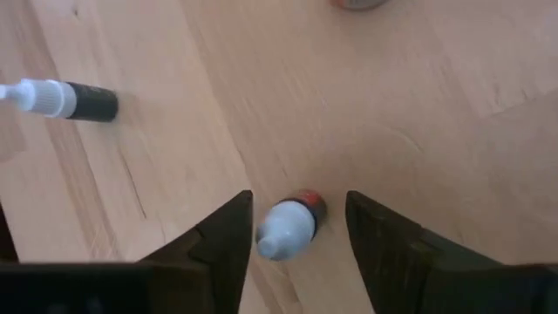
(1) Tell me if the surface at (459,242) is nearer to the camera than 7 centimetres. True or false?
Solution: false
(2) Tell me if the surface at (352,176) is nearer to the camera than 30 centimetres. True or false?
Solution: true
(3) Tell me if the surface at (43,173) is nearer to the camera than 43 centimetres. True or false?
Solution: true
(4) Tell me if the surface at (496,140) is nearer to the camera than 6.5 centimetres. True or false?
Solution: false
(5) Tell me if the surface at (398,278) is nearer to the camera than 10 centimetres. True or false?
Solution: true
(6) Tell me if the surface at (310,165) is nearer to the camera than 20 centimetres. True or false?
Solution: true
